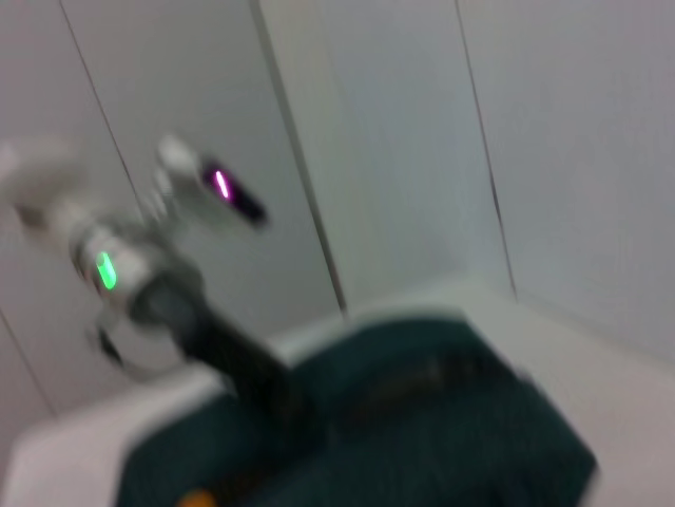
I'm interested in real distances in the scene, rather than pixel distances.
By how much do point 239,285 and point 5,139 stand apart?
23.04 inches

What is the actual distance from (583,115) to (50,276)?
1.274 metres

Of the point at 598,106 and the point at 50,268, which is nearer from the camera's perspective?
the point at 598,106

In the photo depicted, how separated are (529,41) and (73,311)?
4.159 feet

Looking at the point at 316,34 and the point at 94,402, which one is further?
the point at 94,402

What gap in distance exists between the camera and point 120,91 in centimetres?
134.4

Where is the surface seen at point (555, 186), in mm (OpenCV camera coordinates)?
(200, -66, 610)

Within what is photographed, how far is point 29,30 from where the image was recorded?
127.0cm

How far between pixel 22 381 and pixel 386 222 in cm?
104.0

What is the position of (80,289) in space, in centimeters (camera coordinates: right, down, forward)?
(-60.9, 7.7, 148.6)

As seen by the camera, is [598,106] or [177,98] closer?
[598,106]

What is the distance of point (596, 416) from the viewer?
0.516 metres

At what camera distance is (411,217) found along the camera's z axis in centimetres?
93.2

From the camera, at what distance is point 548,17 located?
0.535m

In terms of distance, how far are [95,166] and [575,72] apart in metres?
1.124

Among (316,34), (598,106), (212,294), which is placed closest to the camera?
(598,106)

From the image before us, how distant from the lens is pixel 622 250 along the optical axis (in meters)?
0.565

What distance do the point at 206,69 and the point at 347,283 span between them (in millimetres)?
547

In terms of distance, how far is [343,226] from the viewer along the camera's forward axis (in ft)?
4.140

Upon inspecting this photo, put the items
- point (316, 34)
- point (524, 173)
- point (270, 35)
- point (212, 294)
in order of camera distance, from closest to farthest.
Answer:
1. point (524, 173)
2. point (316, 34)
3. point (270, 35)
4. point (212, 294)

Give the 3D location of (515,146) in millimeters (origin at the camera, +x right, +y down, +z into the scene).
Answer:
(171, -110, 642)

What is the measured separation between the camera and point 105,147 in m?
1.378

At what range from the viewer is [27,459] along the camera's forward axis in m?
0.668
